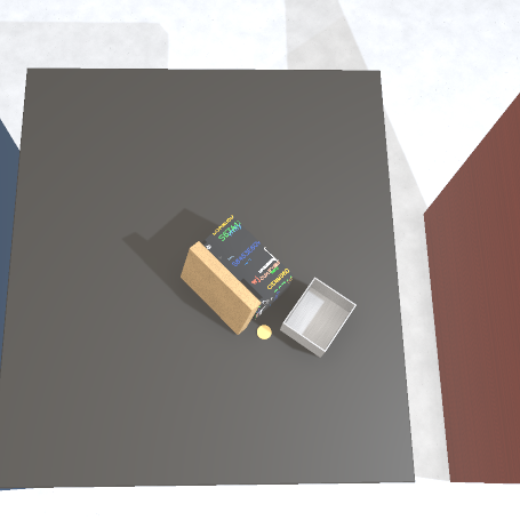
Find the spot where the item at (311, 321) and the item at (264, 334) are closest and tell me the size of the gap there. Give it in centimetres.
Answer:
Approximately 1.4 cm.
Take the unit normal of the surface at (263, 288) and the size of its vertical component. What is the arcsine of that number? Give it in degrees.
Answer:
Approximately 90°.
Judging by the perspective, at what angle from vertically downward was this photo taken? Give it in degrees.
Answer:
Approximately 18°.
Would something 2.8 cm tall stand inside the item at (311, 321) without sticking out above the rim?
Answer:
Yes.
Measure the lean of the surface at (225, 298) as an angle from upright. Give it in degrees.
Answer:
Approximately 15°.
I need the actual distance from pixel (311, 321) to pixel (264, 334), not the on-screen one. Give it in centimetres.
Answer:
Approximately 7.7 cm.
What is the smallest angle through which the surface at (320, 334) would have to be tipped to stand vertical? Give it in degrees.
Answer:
Approximately 90°.
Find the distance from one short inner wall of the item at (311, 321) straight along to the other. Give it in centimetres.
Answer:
Approximately 8.5 cm.
